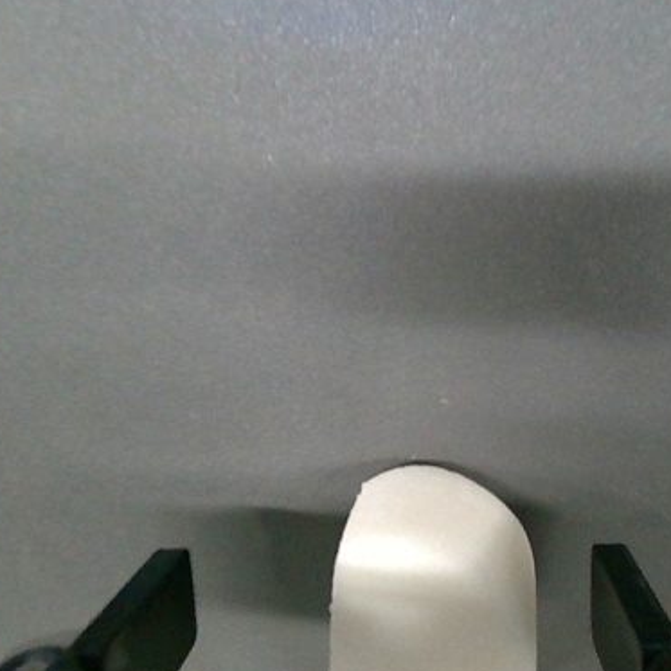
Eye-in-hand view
1. lateral offset of the white bun at pixel (429, 610) from the gripper fingers?
It comes to 0.3 in to the right.
